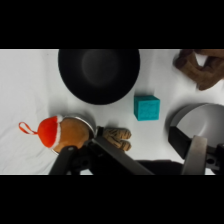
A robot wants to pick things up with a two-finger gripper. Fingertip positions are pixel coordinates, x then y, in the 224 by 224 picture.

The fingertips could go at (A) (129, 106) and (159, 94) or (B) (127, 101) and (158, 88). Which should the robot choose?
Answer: A

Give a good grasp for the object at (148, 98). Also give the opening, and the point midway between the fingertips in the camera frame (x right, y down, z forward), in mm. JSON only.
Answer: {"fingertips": [[129, 107], [160, 106]], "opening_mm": 90, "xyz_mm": [92, -18, 340]}

